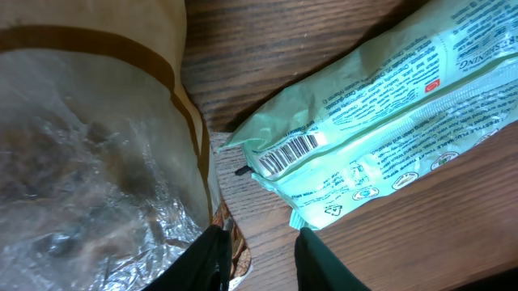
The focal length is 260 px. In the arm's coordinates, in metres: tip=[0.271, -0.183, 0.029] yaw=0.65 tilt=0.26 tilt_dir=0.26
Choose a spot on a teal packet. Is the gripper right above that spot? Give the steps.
Teal packet: pixel (360, 128)
Going straight down, the gripper lands at: (238, 173)
Gap right in the image ≈ 0.047 m
Gap up in the image ≈ 0.030 m
Image right, in the arm's axes = (cos(yaw), sin(yaw)) = (cos(0.65), sin(0.65)) = (0.796, 0.605)
Image up, in the arm's axes = (-sin(yaw), cos(yaw)) = (-0.605, 0.796)
Move = gap right × image right + gap up × image up = 0.047 × (0.796, 0.605) + 0.030 × (-0.605, 0.796) = (0.019, 0.052) m
Goal = tip + move = (0.271, -0.183) + (0.019, 0.052) = (0.290, -0.131) m
Length of the move = √(0.019² + 0.052²) = 0.055 m
Lined up (within 0.02 m)? 0.055 ≥ 0.02, so no
